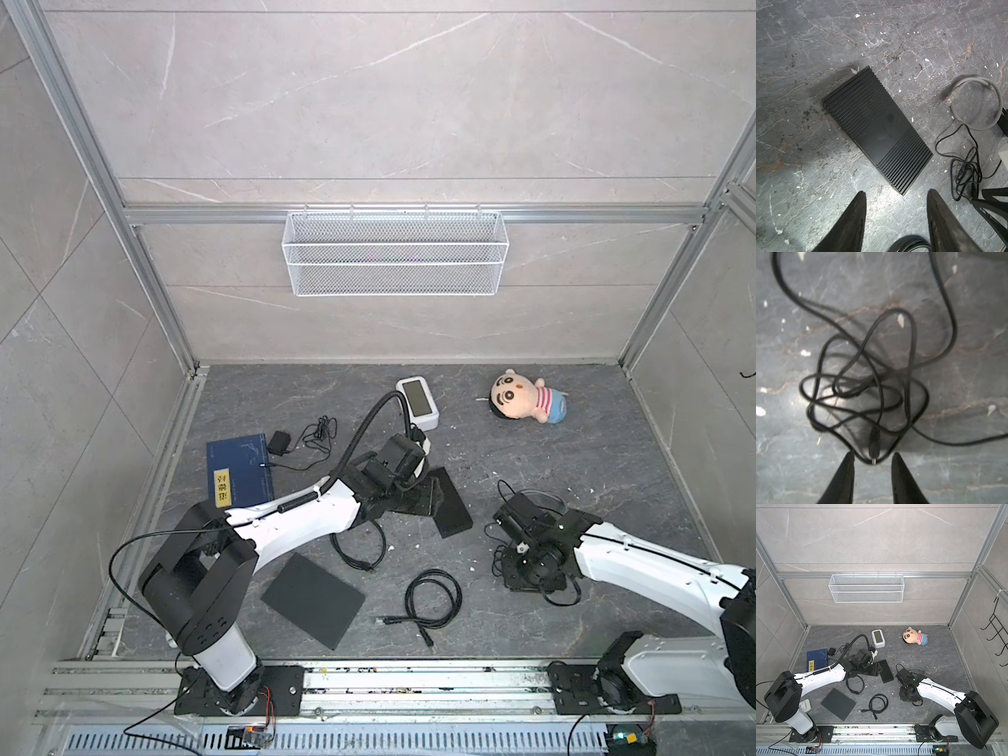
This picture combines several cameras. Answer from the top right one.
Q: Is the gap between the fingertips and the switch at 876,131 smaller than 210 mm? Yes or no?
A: Yes
